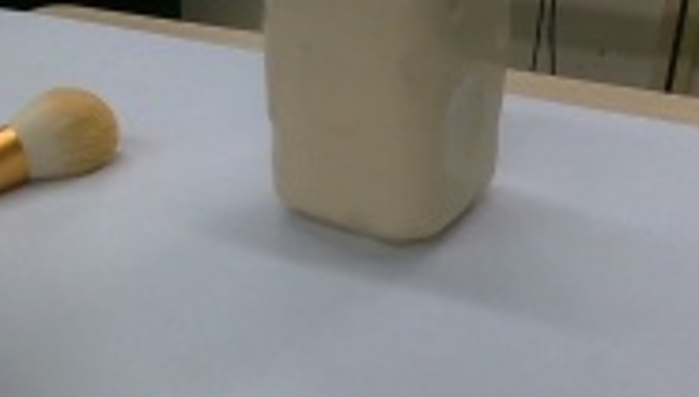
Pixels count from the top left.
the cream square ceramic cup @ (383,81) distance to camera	30.0 centimetres
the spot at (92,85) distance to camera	51.2 centimetres
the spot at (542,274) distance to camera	32.0 centimetres
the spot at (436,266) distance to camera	32.4 centimetres
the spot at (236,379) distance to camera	26.5 centimetres
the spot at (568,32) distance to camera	155.2 centimetres
